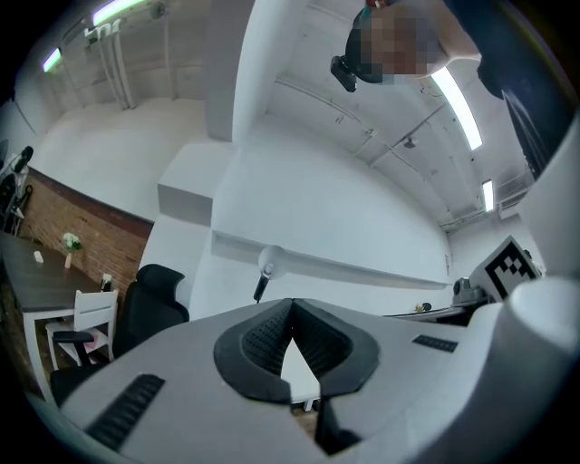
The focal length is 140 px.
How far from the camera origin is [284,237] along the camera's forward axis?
3.316ft

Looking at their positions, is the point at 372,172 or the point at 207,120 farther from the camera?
the point at 372,172

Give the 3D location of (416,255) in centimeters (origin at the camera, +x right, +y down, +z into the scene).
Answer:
(192.4, 36.9, 165.0)

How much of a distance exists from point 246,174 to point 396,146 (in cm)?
192.2

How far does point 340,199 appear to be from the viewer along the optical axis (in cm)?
135.0

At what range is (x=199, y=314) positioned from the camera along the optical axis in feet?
2.532

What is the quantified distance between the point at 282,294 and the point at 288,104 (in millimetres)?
2049

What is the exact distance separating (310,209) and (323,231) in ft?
0.717

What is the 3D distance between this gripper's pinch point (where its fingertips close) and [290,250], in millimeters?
893

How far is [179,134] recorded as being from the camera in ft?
3.301

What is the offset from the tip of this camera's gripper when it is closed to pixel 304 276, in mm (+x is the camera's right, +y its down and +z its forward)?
(103, 339, 1023)

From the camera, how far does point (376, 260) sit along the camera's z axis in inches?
50.55

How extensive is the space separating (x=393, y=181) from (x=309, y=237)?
210.2 cm

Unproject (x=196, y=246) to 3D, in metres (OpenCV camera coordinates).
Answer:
(-0.596, 0.100, 0.758)

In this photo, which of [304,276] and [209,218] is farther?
[304,276]

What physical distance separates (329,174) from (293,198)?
0.606 m

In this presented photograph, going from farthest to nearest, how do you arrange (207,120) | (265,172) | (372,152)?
(372,152) > (265,172) > (207,120)

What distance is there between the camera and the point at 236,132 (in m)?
0.888

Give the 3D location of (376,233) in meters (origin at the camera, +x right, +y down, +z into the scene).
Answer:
(0.971, 0.026, 1.408)

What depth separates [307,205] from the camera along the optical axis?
1.180 meters

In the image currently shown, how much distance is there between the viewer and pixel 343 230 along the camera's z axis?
4.042ft

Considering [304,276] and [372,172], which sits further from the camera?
[372,172]

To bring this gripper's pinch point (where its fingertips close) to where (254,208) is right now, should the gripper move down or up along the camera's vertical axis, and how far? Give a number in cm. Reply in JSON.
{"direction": "up", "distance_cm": 22.0}

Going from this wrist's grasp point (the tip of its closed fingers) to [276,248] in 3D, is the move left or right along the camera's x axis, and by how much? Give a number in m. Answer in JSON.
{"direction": "left", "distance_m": 0.073}

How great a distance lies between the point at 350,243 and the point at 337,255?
20.0 cm

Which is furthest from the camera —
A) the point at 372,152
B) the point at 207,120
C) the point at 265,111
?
the point at 372,152

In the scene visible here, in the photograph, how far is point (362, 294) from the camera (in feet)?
4.204
